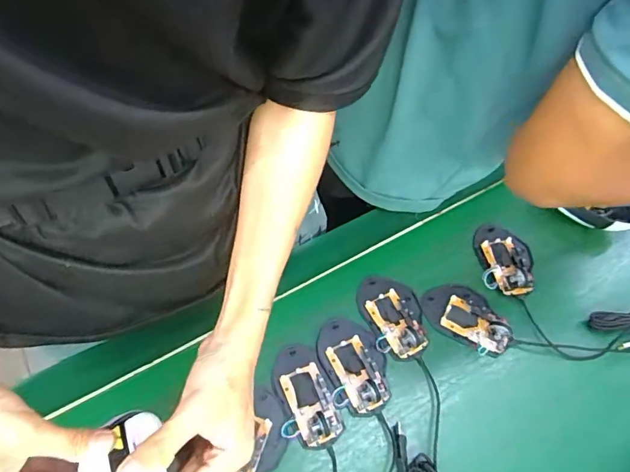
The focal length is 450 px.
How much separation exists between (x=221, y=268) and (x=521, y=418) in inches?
14.68

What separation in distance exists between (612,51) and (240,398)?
34.1 cm

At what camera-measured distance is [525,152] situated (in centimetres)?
37.8

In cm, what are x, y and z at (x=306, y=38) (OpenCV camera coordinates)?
(-0.6, -13.2, 29.7)

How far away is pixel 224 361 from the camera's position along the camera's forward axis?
325 millimetres

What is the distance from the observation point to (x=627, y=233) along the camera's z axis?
0.64 meters

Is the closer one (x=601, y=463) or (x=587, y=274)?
(x=601, y=463)

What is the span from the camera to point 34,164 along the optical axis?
0.27m

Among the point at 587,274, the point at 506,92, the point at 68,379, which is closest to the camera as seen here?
the point at 506,92

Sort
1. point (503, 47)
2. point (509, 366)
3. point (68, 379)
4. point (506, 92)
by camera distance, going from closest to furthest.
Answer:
point (503, 47) < point (506, 92) < point (68, 379) < point (509, 366)

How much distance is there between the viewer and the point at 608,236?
0.64m

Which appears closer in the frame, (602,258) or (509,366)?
(509,366)

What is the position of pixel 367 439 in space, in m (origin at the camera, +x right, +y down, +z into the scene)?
(0.056, 0.219, 0.481)

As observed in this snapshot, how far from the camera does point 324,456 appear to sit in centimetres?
46.7

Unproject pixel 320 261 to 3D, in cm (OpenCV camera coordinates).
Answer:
(0.8, 3.4, 59.4)

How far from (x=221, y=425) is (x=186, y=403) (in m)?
0.03

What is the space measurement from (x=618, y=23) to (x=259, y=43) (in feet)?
0.77

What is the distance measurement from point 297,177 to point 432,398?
30.3 centimetres

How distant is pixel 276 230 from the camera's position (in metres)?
0.36

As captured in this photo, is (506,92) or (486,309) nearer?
(506,92)

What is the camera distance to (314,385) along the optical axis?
0.49 metres

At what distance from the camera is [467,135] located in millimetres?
502

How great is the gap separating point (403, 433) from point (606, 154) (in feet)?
1.09
